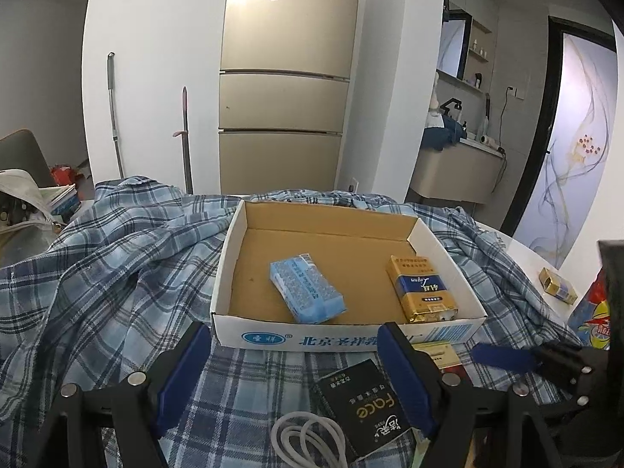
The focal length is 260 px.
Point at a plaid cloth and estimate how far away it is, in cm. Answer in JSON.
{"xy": [88, 312], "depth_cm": 17.7}
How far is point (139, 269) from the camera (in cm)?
23.1
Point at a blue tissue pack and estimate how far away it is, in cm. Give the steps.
Location: (312, 299)
Endpoints: (285, 301), (323, 277)
Span in pixels = √((323 - 285)² + (301 - 277)²) = 45 px
True span ≈ 4.0 cm
Distance from the camera = focal length · true span / span in pixels = 260 · 4.0 / 45 = 23.1 cm
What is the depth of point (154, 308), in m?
0.21
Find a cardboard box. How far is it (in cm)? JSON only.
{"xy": [348, 242], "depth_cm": 33.3}
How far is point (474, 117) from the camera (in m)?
1.54
